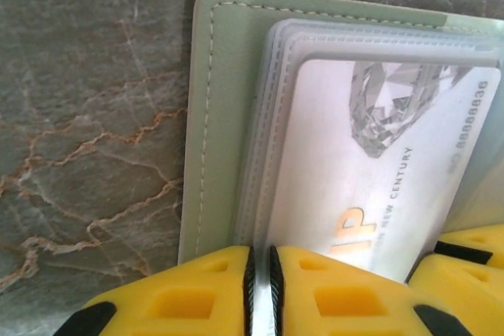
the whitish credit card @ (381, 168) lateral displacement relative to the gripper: 2.8 centimetres right
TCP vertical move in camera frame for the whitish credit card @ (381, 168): up
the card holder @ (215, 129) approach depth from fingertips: 0.5 centimetres
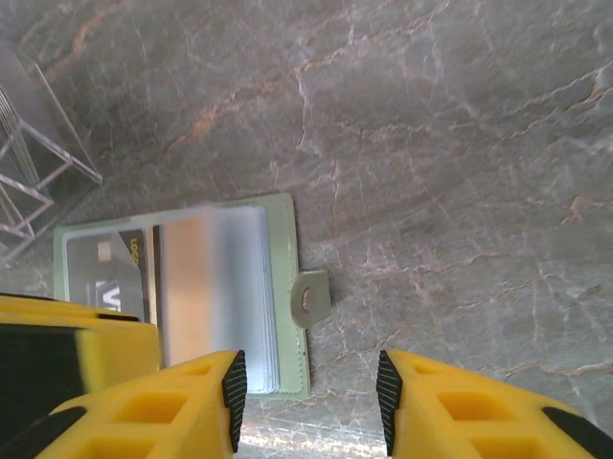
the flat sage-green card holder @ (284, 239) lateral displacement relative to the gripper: 1.4 centimetres left
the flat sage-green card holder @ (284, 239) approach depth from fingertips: 10.6 centimetres
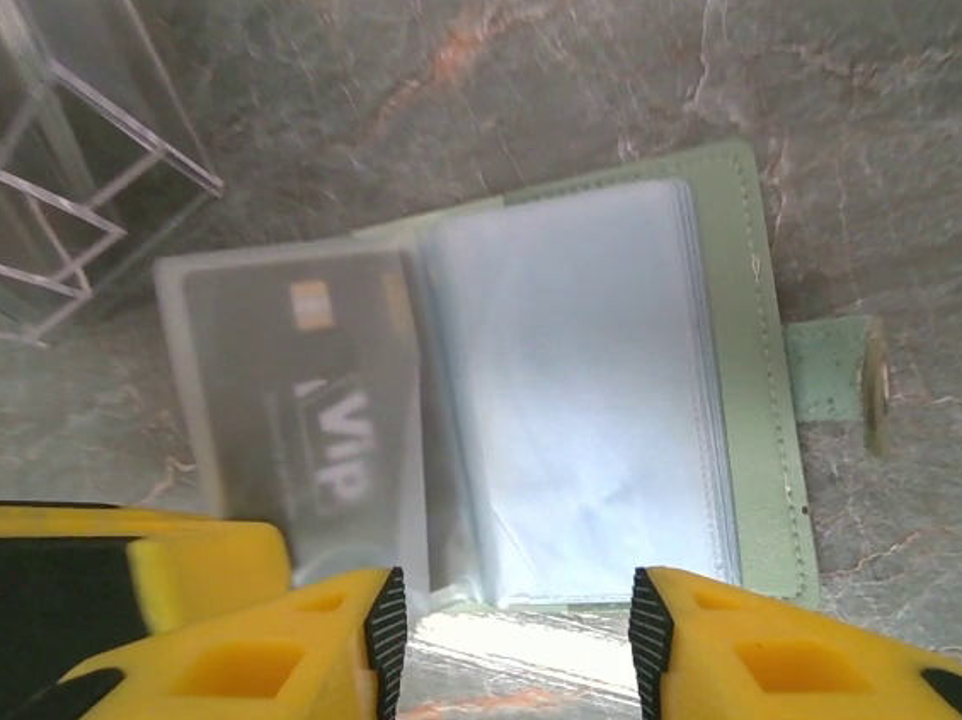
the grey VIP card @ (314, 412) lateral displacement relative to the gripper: 4.6 centimetres left
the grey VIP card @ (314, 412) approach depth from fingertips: 6.0 centimetres
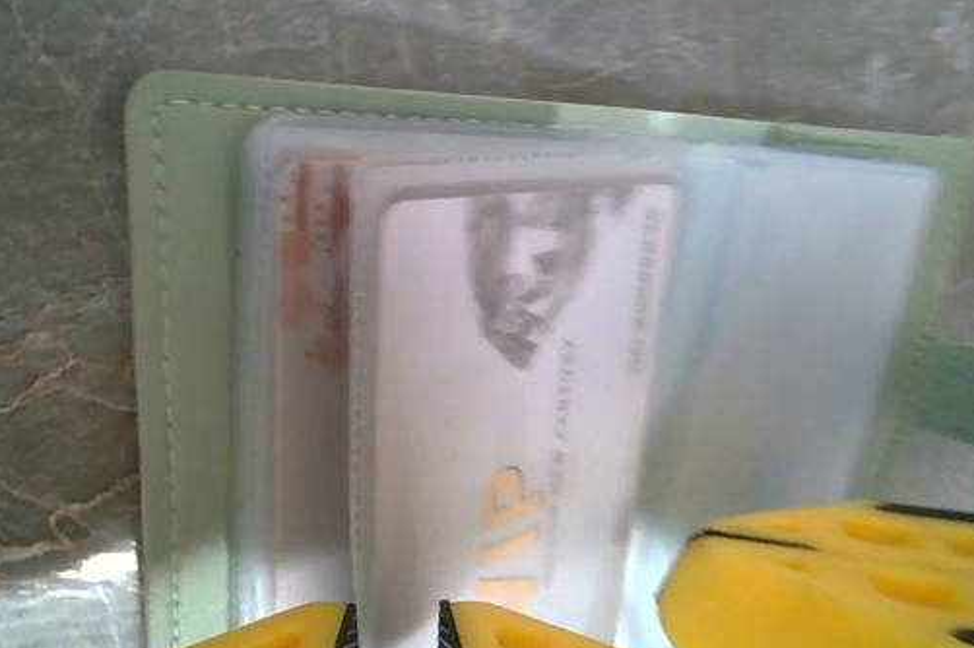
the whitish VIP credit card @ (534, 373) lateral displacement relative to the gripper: 1.8 centimetres right
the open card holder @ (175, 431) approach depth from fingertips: 1.9 centimetres
